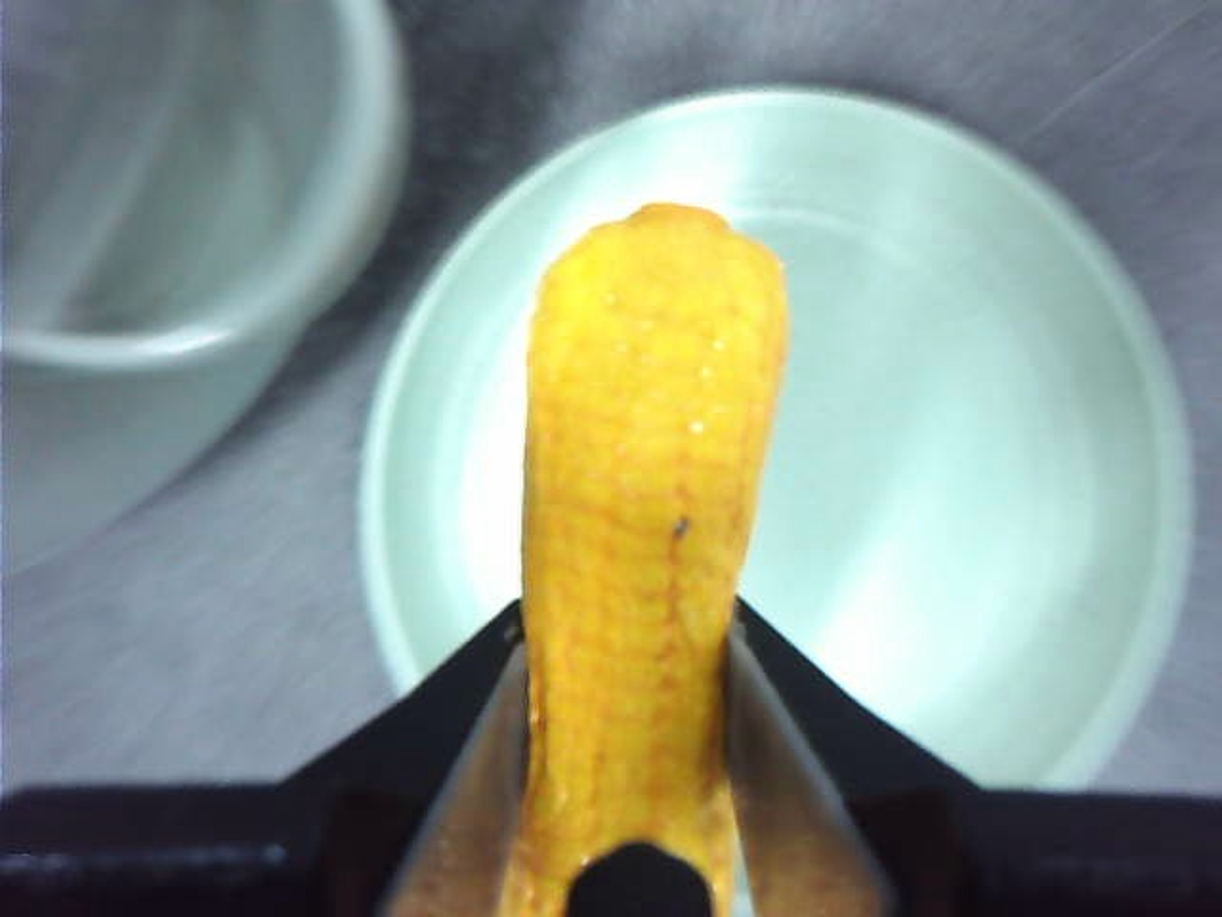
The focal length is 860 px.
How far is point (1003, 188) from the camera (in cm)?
21.6
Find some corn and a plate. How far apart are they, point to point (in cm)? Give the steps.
Corn: at (659, 329), depth ≈ 10.1 cm
Plate: at (969, 545), depth ≈ 23.9 cm
Gap in the image plane ≈ 9.9 cm
Depth gap = 23.9 − 10.1 = 13.8 cm
Straight-line distance = √(gap in the image plane² + depth gap²) = √(9.9² + 13.8²) = 17.0 cm
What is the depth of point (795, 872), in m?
0.09
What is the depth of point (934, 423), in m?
0.24
